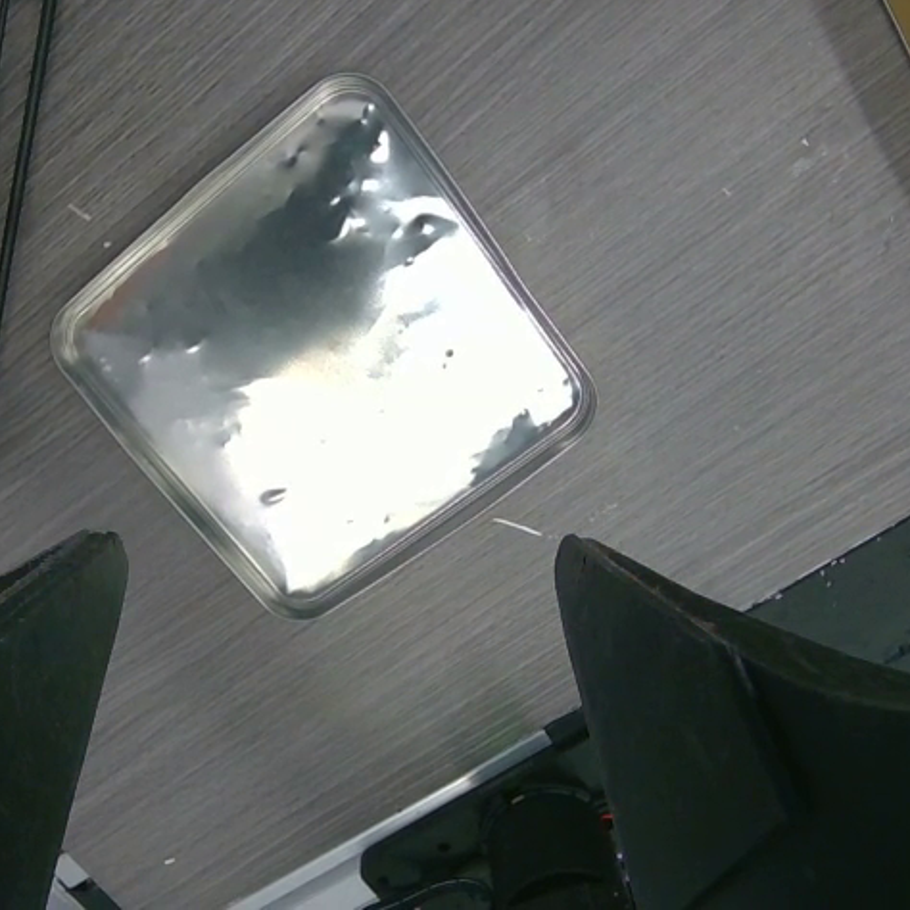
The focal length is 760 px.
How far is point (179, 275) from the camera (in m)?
0.331
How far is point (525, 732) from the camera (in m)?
0.386
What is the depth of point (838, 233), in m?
0.312
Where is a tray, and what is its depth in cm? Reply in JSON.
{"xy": [317, 352], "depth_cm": 33.7}
